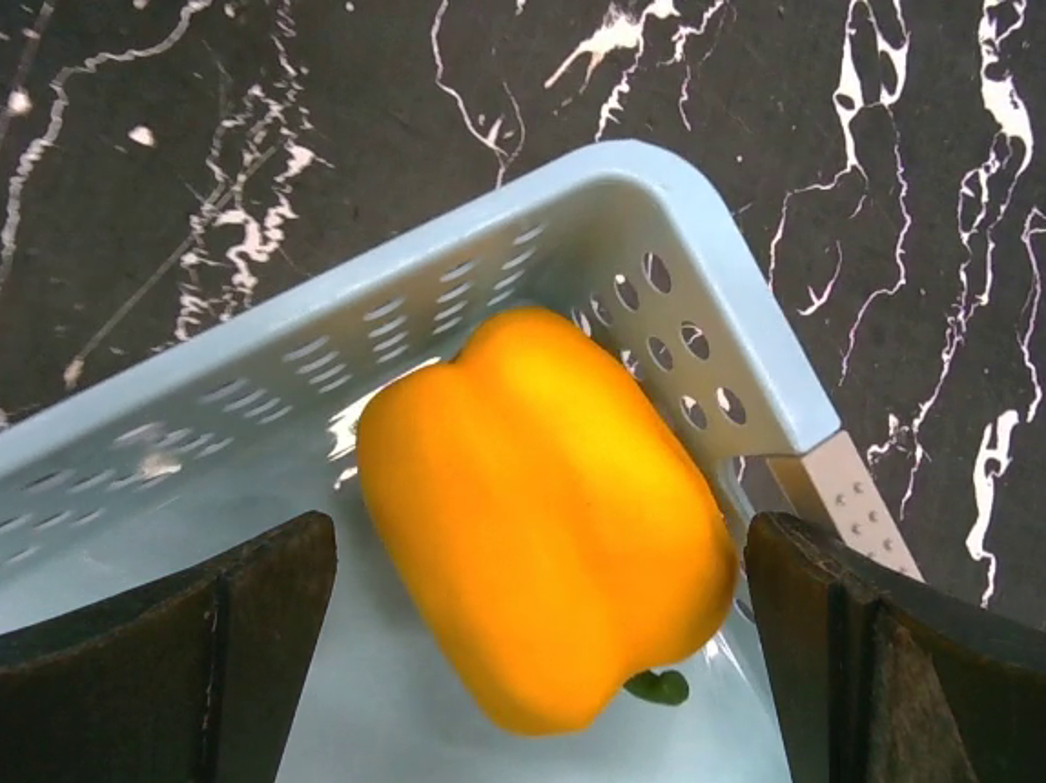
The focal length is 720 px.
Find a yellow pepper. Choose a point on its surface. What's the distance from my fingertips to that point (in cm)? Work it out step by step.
Where the fingertips would meet: pixel (541, 524), depth ≈ 14.9 cm
Yellow pepper: pixel (549, 523), depth ≈ 13.4 cm
Ahead = object depth - fingertip depth = 13.4 - 14.9 = -1.5 cm
Right of the fingertips ≈ 0.2 cm
Down from the fingertips ≈ -0.2 cm
Straight-line distance = √(ahead² + right² + down²) = √((-1.5)² + 0.2² + (-0.2)²) = 1.5 cm
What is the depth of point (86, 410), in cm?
9.9
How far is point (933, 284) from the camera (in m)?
0.236
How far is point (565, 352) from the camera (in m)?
0.146
